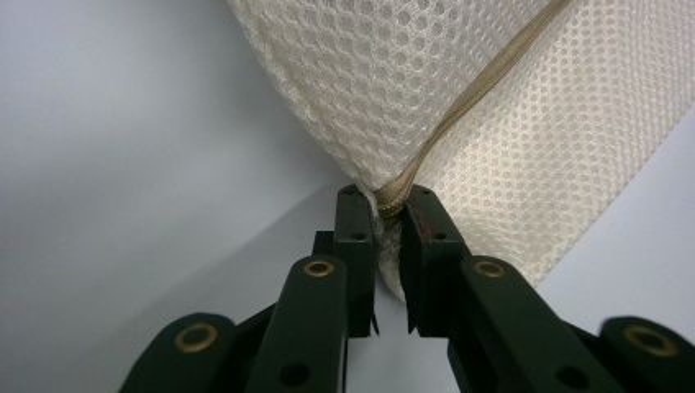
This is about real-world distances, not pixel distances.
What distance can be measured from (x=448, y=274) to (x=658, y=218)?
158 millimetres

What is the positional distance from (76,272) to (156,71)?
0.225ft

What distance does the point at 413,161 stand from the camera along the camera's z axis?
0.094 meters

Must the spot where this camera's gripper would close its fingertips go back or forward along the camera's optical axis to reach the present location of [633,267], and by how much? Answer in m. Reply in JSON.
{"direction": "forward", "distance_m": 0.045}

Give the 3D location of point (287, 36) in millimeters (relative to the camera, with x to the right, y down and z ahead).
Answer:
(-14, -37, 81)

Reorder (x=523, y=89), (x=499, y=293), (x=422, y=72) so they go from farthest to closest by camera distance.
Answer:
(x=523, y=89) > (x=422, y=72) > (x=499, y=293)

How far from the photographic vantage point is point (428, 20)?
91 mm

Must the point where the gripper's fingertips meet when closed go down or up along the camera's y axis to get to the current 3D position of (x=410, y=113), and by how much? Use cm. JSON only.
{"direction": "up", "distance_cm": 3.1}

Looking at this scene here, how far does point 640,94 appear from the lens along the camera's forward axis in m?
0.150

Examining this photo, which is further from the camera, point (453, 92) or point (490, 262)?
point (453, 92)

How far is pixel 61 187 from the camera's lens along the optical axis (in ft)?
0.346

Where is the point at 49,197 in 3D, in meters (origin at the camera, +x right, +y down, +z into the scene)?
(-0.088, 0.000, 0.104)

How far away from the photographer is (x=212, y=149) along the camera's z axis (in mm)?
120

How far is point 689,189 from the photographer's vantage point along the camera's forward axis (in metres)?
0.177

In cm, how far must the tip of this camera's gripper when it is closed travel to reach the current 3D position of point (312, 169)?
3.2

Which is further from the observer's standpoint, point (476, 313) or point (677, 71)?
point (677, 71)

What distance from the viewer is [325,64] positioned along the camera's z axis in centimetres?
9.0

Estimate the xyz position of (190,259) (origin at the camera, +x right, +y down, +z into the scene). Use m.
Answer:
(-0.049, 0.020, 0.111)

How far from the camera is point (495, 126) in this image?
0.126 meters

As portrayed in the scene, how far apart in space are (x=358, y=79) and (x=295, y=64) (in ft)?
0.064

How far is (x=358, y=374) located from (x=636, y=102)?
0.157m

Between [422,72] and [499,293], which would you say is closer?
[499,293]

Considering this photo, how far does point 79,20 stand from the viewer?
0.385ft

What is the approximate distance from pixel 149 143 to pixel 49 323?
0.058 m

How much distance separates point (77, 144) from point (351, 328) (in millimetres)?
100

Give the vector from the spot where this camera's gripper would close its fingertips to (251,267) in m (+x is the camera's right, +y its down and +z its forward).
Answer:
(-0.041, 0.016, 0.002)

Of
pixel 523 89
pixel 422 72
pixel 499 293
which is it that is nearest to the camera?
pixel 499 293
